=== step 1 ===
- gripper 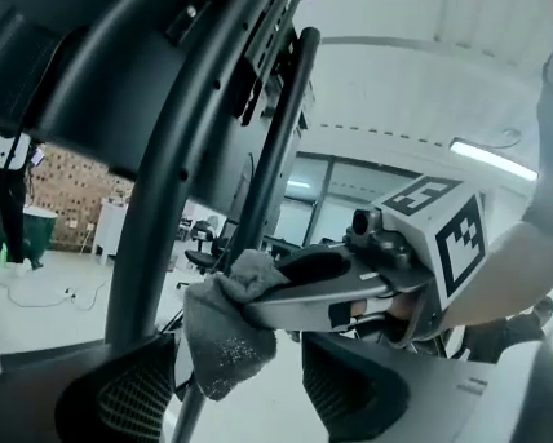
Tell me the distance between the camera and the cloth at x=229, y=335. The camera sees the cloth at x=229, y=335 at a depth of 11.8 cm.
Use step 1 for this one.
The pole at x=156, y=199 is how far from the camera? Relative to the camera, the pole at x=156, y=199 sits at a depth of 14.4 cm.
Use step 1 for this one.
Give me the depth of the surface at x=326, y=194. The estimated depth of the surface at x=326, y=194 from the camera is 341.0 cm.
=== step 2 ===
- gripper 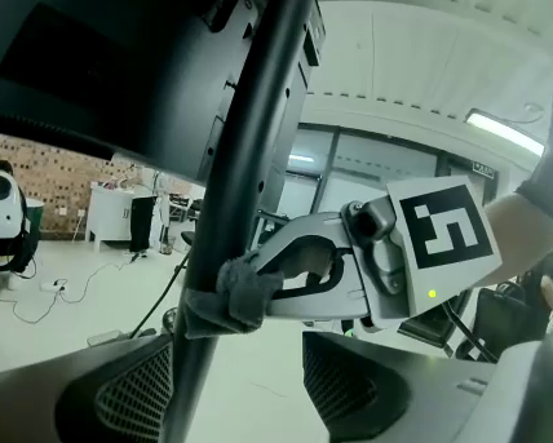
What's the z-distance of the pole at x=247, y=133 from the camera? Measured from the camera, the pole at x=247, y=133 is 15.9 cm away.
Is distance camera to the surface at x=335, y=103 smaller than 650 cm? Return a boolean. true
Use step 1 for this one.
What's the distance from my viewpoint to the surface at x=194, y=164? From where the picture was taken, the surface at x=194, y=164 is about 16.5 cm away.
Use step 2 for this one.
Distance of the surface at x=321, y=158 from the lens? The distance between the lens and the surface at x=321, y=158 is 324.9 cm.
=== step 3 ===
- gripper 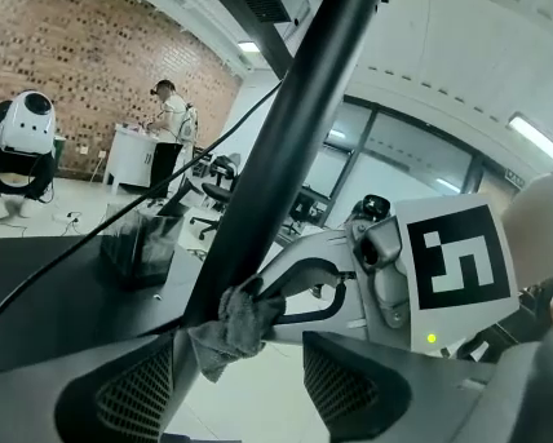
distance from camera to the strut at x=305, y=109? The camera is separated from the strut at x=305, y=109 by 14.0 cm.
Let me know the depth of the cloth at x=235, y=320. Measured from the camera, the cloth at x=235, y=320 is 13.0 cm away.
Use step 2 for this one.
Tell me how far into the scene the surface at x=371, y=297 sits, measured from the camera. Relative to the camera, the surface at x=371, y=297 sits at a depth of 13.5 cm.
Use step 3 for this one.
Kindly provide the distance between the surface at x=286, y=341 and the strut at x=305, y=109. Between the surface at x=286, y=341 and the strut at x=305, y=109, the distance is 18.0 cm.
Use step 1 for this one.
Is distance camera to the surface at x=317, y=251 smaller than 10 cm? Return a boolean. false
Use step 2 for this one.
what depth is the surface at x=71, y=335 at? The surface at x=71, y=335 appears at a camera distance of 63.3 cm.
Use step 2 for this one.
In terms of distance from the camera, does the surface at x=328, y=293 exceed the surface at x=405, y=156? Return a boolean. false
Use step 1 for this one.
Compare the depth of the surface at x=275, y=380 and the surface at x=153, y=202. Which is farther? Of the surface at x=275, y=380 and the surface at x=153, y=202, the one with the larger depth is the surface at x=275, y=380.
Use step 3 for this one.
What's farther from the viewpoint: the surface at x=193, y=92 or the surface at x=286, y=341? Out of the surface at x=193, y=92 and the surface at x=286, y=341, the one further from the camera is the surface at x=193, y=92.
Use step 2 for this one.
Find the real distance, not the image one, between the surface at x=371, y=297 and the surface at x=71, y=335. A straight line from the surface at x=371, y=297 to the surface at x=71, y=335 would be 146.4 cm long.
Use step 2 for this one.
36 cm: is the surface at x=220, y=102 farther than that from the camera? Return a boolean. false
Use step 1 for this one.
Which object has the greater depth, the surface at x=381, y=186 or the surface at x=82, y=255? Between the surface at x=381, y=186 and the surface at x=82, y=255, the one lying at greater depth is the surface at x=381, y=186.
